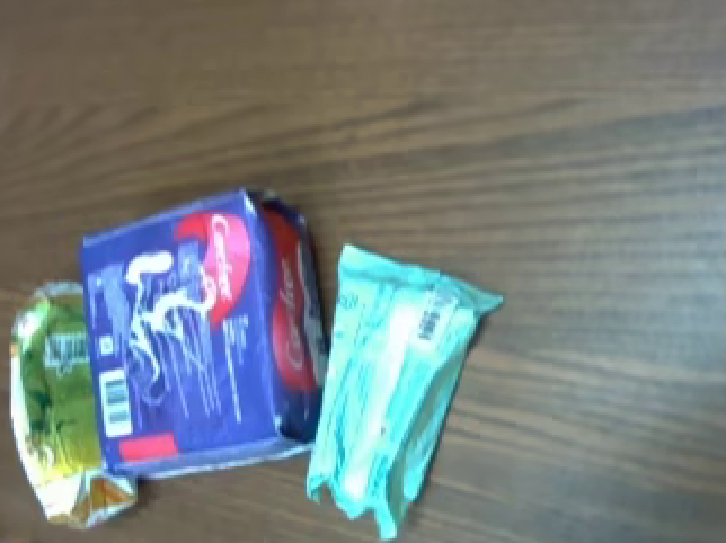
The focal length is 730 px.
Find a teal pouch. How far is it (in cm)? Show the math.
Location: (411, 312)
Edges: (331, 489), (426, 268)
Size in pixels = √((426 − 331)² + (489 − 268)²) = 241 px
Actual size ≈ 11.7 cm
Depth = focal length × actual size ÷ size in pixels = 730 × 11.7 ÷ 241 = 35.4 cm
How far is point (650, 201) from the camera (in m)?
0.33
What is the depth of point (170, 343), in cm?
36.0
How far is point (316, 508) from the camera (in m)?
0.39
